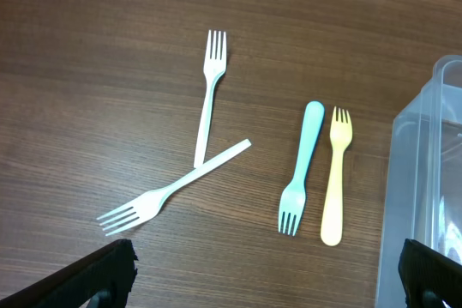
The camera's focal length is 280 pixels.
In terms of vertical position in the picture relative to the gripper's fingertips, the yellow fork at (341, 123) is further up.
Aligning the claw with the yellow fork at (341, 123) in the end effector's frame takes 8.5 centimeters to the right and 3.8 centimeters down.
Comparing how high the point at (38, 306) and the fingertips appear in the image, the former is lower.
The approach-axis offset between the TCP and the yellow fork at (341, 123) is 23.6 centimeters.
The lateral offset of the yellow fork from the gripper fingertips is 8.5 centimeters to the right.
